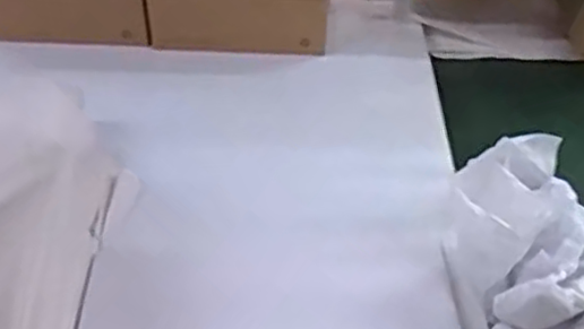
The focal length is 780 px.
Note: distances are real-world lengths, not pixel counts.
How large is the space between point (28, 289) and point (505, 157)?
1.581ft

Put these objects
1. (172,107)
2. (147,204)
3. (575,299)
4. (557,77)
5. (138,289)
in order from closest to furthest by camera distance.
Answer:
1. (575,299)
2. (138,289)
3. (147,204)
4. (172,107)
5. (557,77)

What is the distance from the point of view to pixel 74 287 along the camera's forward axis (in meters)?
0.745

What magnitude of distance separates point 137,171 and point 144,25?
0.290m

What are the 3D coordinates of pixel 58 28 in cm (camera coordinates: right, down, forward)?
(-33.8, -19.7, 112.9)

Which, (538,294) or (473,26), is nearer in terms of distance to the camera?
(538,294)

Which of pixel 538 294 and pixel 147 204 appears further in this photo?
pixel 147 204

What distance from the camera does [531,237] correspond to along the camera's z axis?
2.339 ft

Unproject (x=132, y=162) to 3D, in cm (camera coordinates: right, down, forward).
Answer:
(-18.9, -0.3, 92.9)

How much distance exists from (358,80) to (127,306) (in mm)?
465

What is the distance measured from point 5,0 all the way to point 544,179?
0.770 meters

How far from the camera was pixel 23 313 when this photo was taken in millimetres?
650

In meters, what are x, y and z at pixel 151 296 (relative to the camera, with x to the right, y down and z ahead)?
(-0.136, 0.128, 0.754)

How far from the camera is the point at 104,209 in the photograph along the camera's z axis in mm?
859

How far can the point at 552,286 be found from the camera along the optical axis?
2.122ft

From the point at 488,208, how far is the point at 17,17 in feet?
2.438

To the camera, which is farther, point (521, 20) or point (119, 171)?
point (521, 20)

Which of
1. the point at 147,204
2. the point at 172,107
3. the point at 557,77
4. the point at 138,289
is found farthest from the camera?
the point at 557,77

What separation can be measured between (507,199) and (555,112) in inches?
20.00

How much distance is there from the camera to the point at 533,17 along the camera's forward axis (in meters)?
1.186

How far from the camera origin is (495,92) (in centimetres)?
117.3

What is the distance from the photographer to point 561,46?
118.7cm

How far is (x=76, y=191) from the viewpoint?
0.813m
